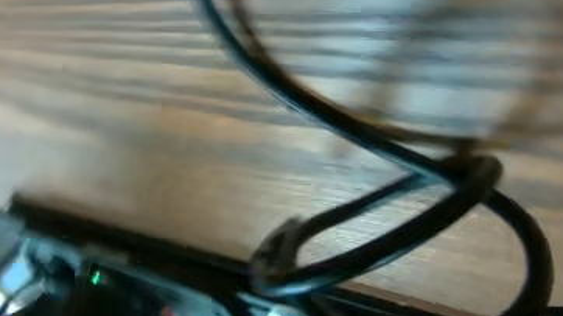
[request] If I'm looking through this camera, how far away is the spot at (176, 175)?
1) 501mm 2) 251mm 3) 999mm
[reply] 2) 251mm
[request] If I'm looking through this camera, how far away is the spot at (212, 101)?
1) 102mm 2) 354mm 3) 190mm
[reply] 3) 190mm
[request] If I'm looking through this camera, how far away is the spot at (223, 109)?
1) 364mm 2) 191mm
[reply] 2) 191mm
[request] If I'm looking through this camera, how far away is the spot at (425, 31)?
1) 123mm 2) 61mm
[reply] 1) 123mm
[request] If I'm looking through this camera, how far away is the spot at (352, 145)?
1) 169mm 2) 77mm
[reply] 1) 169mm
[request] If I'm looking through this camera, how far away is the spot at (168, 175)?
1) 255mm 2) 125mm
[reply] 1) 255mm
